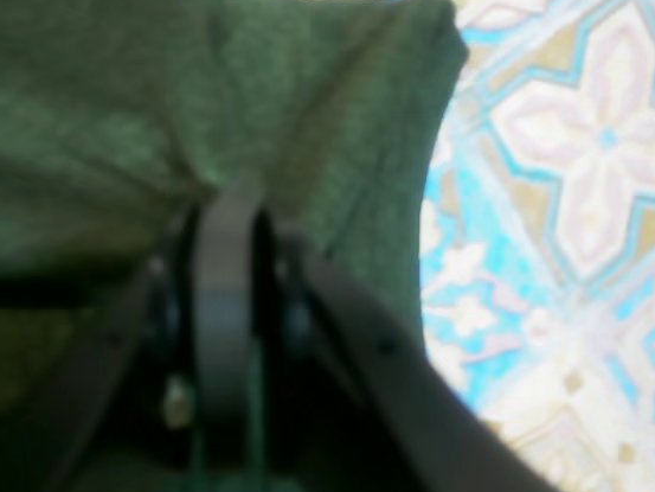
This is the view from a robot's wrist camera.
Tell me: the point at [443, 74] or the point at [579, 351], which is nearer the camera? the point at [443, 74]
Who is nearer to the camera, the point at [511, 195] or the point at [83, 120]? the point at [83, 120]
